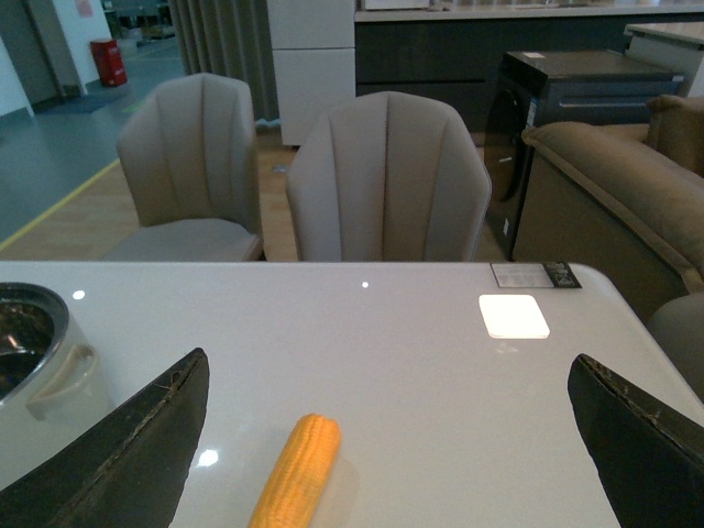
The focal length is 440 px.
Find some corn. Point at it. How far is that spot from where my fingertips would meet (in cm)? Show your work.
Where the fingertips would meet: at (386, 367), depth ~ 10.0 cm
Corn: at (295, 472), depth ~ 38.5 cm
Forward = object depth - fingertip depth = 38.5 - 10.0 = 28.5 cm
Right of the fingertips ~ -5.8 cm
Down from the fingertips ~ 15.7 cm
Straight-line distance = sqrt(forward**2 + right**2 + down**2) = sqrt(28.5**2 + (-5.8)**2 + 15.7**2) = 33.1 cm
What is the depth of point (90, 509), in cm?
6.2
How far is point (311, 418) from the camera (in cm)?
43.7
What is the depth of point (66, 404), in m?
0.38
